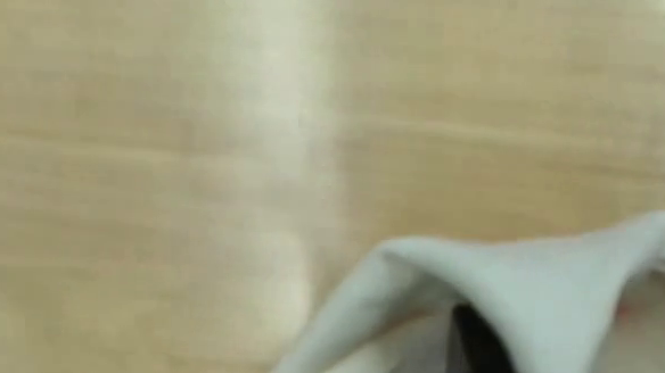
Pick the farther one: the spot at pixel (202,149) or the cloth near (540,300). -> spot at pixel (202,149)
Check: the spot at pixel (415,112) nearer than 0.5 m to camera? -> yes
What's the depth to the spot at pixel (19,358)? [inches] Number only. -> 8.9
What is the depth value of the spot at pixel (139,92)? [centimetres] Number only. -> 22.4
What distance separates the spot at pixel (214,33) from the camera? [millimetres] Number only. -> 222
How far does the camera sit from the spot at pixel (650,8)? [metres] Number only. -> 0.213
